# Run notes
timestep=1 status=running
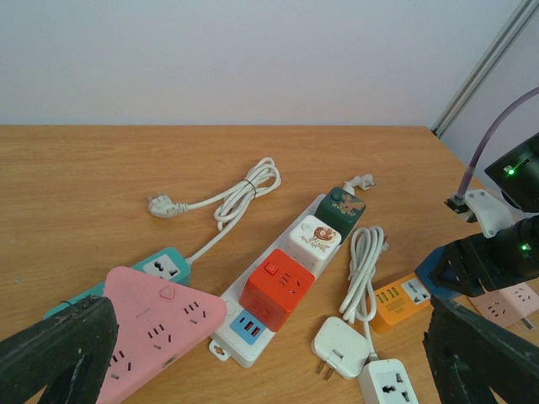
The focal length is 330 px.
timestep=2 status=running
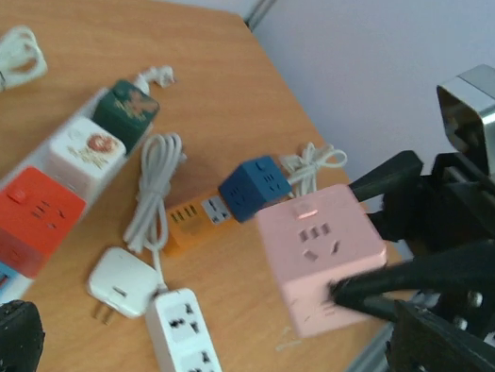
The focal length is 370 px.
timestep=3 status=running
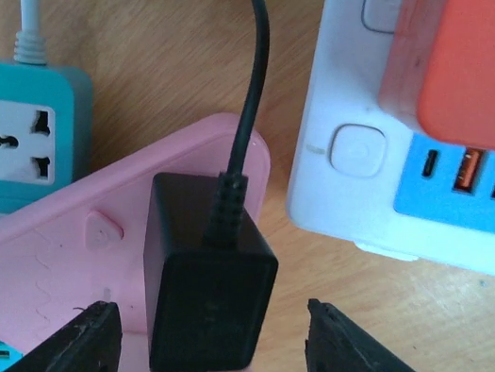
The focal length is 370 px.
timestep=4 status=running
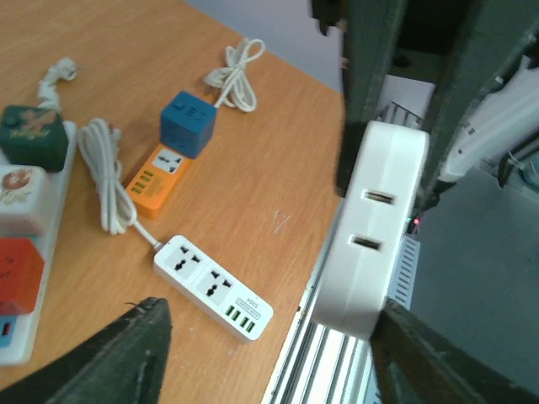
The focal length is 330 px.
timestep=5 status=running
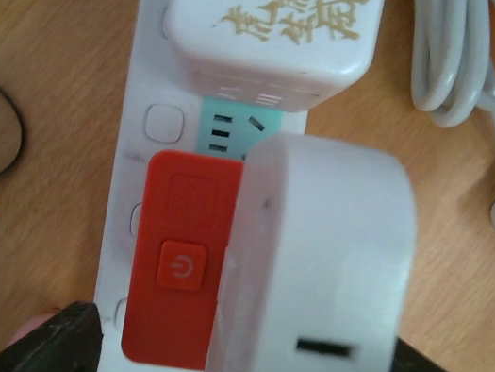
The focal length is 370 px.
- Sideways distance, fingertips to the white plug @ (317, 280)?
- 1.3 cm to the right
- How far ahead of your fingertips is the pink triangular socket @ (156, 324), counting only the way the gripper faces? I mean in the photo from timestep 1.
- ~16.9 cm
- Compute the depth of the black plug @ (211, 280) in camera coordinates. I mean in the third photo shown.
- ~8.0 cm
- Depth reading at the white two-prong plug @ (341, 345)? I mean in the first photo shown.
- ~40.6 cm
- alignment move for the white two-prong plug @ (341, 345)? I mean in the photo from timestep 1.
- 8.8 cm to the right, 26.8 cm down
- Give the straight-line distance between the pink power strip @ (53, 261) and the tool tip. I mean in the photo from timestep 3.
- ~7.2 cm
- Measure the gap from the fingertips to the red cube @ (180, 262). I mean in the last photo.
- ~1.8 cm
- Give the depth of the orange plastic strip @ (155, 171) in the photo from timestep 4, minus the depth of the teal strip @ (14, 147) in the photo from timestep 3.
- 29.8 cm
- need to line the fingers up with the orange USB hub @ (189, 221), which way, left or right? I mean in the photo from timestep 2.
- Left
